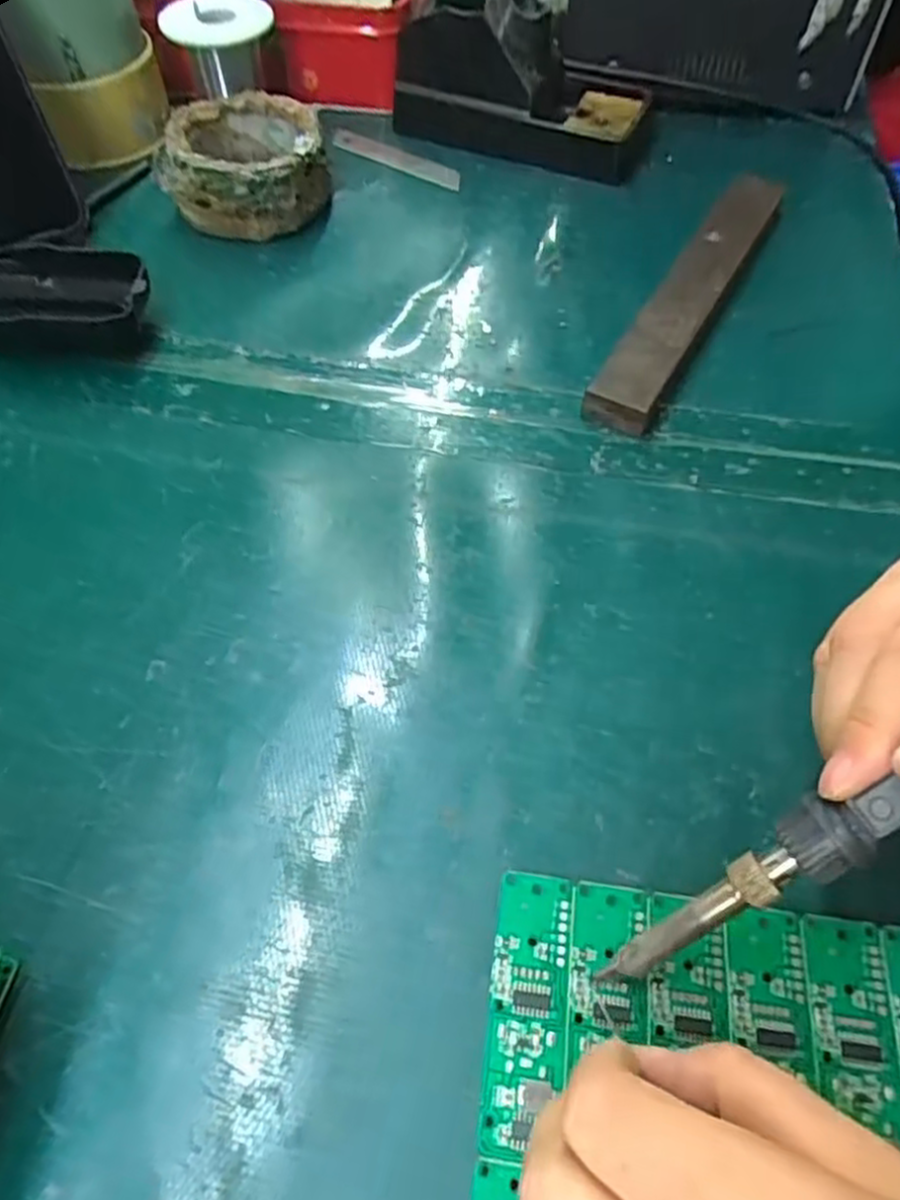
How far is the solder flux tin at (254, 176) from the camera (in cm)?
42.8
